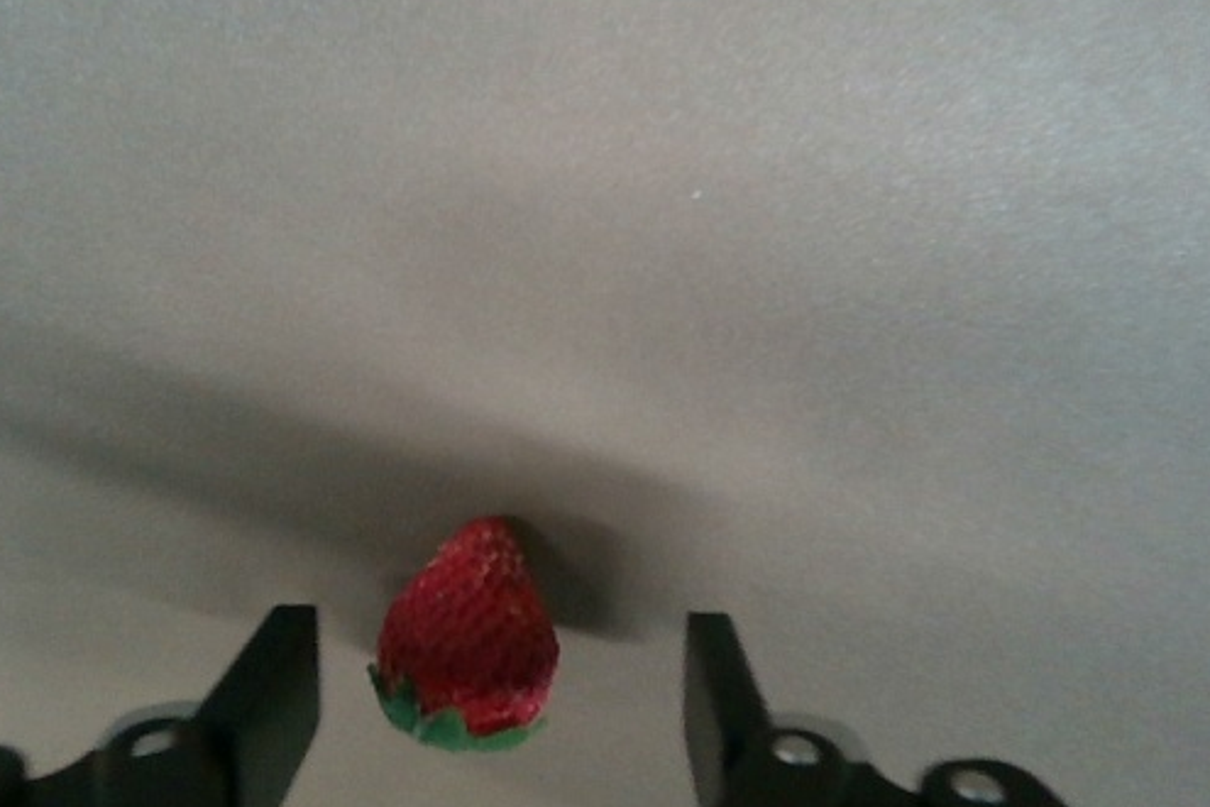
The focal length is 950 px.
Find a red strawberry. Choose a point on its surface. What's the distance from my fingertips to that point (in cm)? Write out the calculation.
Where the fingertips would meet: pixel (500, 689), depth ≈ 16.4 cm
Red strawberry: pixel (468, 644), depth ≈ 15.2 cm
Forward = object depth - fingertip depth = 15.2 - 16.4 = -1.2 cm
Right of the fingertips ≈ -0.4 cm
Down from the fingertips ≈ -1.2 cm
Total distance = sqrt(forward^2 + right^2 + down^2) = sqrt((-1.2)^2 + (-0.4)^2 + (-1.2)^2) = 1.7 cm
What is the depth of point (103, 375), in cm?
16.4
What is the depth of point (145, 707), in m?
0.181
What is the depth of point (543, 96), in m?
0.149
